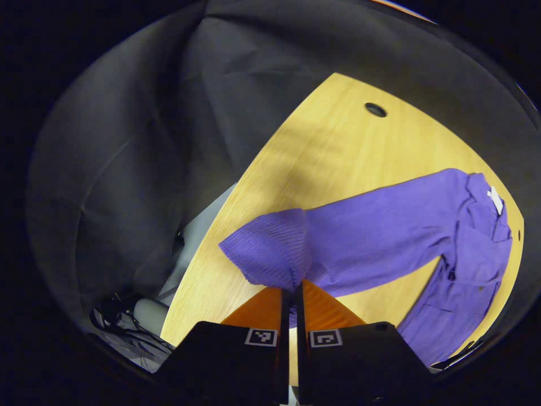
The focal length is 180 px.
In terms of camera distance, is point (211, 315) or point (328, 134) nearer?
point (211, 315)

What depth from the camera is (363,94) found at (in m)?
0.339

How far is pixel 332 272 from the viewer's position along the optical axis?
0.194 metres

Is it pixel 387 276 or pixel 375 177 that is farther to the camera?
pixel 375 177

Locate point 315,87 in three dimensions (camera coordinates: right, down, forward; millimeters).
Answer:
(132, -437, 467)

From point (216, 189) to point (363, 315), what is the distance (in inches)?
36.92

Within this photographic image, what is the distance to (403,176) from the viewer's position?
0.821 feet

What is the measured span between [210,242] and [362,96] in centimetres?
49.1

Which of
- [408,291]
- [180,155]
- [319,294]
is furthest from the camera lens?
[180,155]

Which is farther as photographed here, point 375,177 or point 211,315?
point 375,177

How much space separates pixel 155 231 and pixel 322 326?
69.8cm

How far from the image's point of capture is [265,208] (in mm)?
244

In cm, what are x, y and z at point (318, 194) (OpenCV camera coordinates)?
(6.8, -1.3, 24.7)

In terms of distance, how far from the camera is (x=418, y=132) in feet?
0.957

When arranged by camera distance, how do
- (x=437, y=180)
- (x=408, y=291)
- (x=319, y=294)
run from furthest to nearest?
1. (x=437, y=180)
2. (x=408, y=291)
3. (x=319, y=294)

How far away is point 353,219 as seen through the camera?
0.218 metres

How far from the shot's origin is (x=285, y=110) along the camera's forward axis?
0.606 m

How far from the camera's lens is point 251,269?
147mm

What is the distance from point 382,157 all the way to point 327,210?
0.544ft

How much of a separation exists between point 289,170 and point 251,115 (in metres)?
0.525

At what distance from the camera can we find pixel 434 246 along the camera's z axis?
0.612ft

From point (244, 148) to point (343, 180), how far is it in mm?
688

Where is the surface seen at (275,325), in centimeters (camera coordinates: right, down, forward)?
(0.0, 7.4, 7.6)
